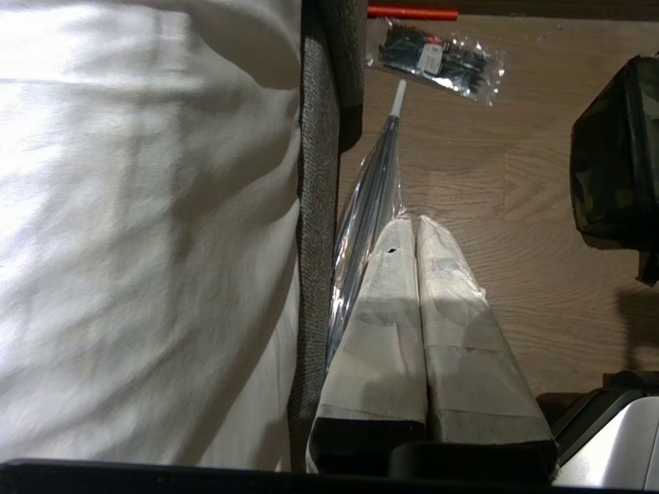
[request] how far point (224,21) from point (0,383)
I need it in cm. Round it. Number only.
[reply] 16
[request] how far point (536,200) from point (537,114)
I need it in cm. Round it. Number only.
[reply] 14
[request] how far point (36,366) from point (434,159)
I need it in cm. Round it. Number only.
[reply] 65
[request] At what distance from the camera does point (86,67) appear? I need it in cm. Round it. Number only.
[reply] 15
